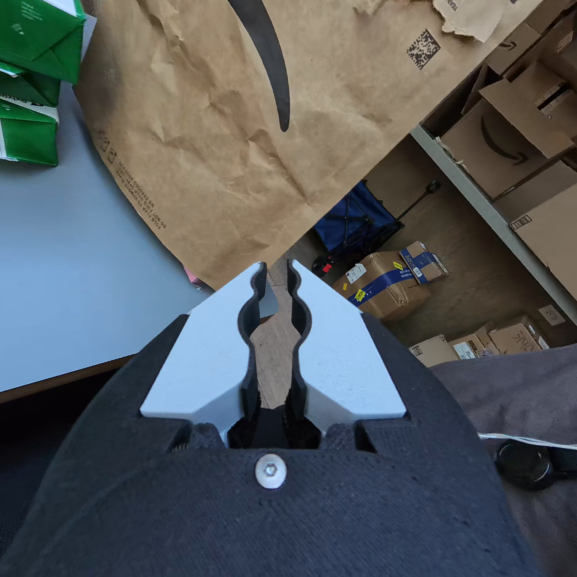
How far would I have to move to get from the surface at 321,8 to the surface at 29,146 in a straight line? Around 33.0 centimetres, point to point.
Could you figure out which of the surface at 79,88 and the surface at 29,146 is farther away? Looks like the surface at 79,88.
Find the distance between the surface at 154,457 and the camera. Looks like 5.5 centimetres.
